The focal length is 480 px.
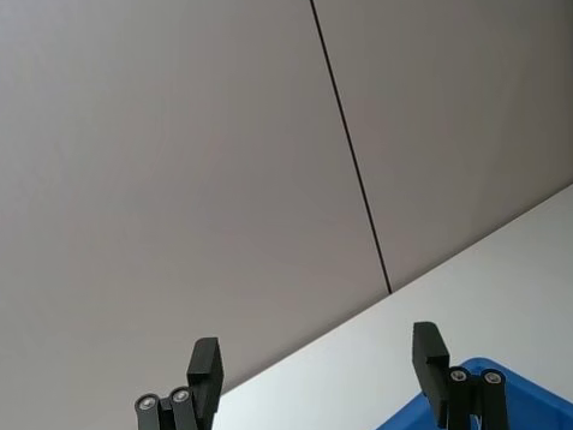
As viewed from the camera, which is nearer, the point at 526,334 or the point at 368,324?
the point at 526,334

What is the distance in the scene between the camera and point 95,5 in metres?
0.404

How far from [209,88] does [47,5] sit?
153 mm

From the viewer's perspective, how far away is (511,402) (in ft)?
1.118

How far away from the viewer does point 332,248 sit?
560 millimetres

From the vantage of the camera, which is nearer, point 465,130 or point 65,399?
point 65,399

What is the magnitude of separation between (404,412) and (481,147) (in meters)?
0.424

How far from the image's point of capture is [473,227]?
660 mm

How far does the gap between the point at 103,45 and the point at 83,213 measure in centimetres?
15.1

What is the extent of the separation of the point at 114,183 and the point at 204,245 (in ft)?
0.356

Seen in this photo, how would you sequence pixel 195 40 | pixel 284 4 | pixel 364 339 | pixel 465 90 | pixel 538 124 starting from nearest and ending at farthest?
pixel 195 40, pixel 284 4, pixel 364 339, pixel 465 90, pixel 538 124

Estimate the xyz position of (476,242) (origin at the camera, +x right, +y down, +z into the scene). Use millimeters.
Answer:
(270, 38, 667)

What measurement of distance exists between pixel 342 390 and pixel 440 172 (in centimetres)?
30.5

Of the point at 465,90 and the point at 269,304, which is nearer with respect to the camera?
the point at 269,304

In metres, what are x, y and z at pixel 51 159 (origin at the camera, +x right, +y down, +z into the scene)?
(-0.204, -0.049, 0.413)

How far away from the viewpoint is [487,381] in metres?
0.151

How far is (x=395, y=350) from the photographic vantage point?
0.503 metres

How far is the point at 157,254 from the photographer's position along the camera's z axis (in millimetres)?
470

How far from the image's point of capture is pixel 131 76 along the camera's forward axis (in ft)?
1.404

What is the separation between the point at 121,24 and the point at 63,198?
164mm

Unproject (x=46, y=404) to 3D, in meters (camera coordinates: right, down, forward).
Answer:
(-0.220, 0.173, 0.448)

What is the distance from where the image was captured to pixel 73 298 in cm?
44.3

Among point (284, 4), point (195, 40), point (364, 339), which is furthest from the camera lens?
point (364, 339)
